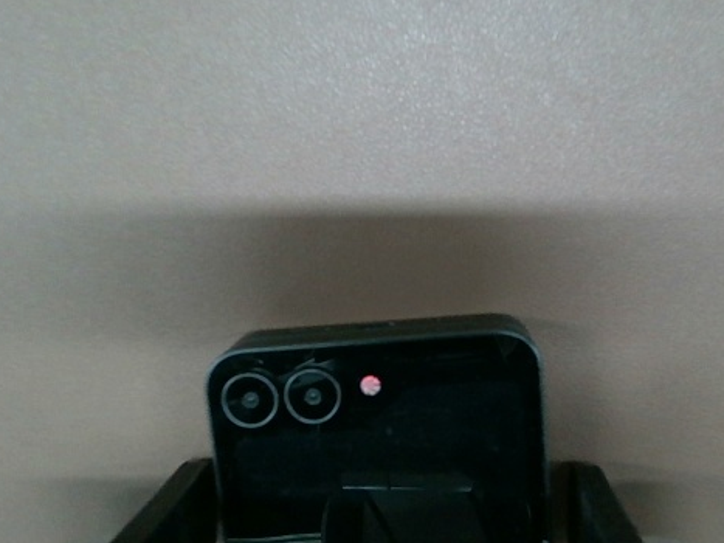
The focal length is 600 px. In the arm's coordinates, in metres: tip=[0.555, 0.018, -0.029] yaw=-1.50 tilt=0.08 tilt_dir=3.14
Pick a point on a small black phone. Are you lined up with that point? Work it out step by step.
Small black phone: pixel (382, 449)
Spot straight below the gripper: (393, 479)
Offset right in the picture ≈ 0.001 m
Offset up in the picture ≈ 0.027 m
Picture right, in the arm's axes = (cos(yaw), sin(yaw)) = (cos(-1.50), sin(-1.50)) = (0.071, -0.997)
Picture up, in the arm's axes = (-sin(yaw), cos(yaw)) = (0.997, 0.071)
Move = offset right × picture right + offset up × picture up = 0.001 × (0.071, -0.997) + 0.027 × (0.997, 0.071) = (0.027, 0.001) m
Target = tip + move = (0.555, 0.018) + (0.027, 0.001) = (0.582, 0.019) m
Distance to move = √(0.027² + 0.001²) = 0.027 m
Lined up (within 0.02 m)? 0.027 ≥ 0.02, so no
